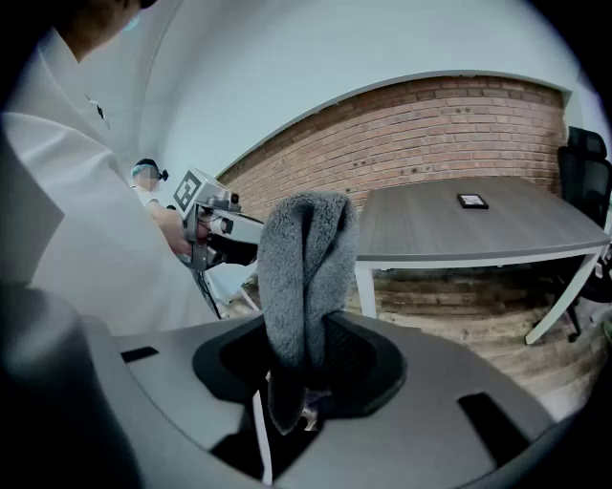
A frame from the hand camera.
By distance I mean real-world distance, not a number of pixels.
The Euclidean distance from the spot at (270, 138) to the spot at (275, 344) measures 1439 millimeters.
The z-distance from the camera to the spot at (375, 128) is 784 millimeters.
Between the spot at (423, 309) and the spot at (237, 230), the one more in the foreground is the spot at (237, 230).
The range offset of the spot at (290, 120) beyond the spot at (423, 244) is 515 millimeters.
